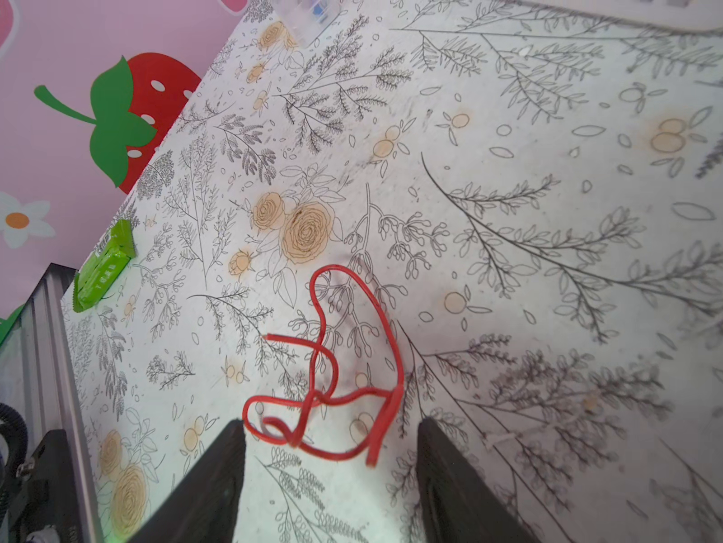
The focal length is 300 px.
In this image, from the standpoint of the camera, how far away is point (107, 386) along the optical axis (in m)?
0.23

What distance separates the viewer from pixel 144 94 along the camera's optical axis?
0.33 meters

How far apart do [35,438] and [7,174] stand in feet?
0.82

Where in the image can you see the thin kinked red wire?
(318, 397)

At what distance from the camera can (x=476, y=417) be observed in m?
0.12

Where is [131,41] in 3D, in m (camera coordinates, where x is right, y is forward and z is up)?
(-0.248, 0.296, 0.232)

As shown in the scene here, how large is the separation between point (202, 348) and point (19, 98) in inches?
12.26

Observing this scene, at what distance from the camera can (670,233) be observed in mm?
116

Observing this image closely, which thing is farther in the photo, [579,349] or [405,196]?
[405,196]

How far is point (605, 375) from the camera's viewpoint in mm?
112

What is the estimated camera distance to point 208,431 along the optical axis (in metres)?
0.17

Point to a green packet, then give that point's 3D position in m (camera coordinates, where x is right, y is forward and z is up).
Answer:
[104,263], at (-0.239, 0.257, 0.007)

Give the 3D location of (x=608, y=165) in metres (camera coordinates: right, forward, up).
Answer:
(0.096, 0.129, 0.039)

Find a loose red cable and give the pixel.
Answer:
(386,423)

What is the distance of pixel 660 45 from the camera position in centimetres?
13.3

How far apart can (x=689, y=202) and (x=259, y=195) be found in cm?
21.3

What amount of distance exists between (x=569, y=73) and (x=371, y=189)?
0.330 ft

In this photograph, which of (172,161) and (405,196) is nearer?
(405,196)

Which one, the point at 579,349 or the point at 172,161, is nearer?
the point at 579,349

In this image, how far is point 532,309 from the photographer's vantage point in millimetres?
126
